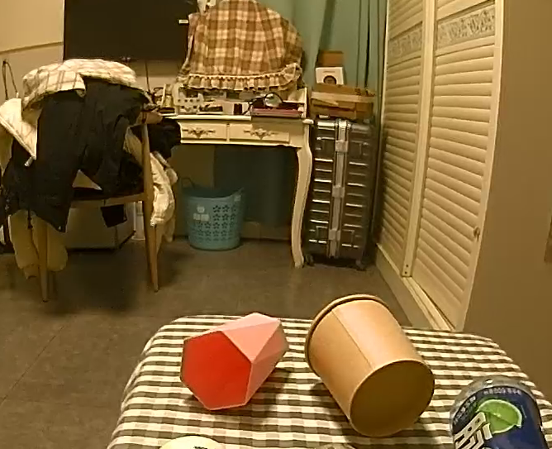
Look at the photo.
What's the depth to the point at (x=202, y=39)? 2.56 m
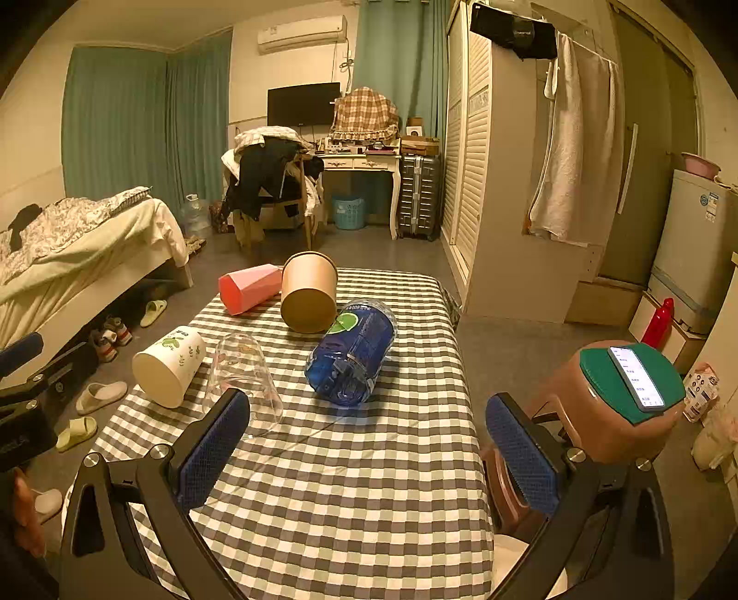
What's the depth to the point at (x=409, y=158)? 2.03 m
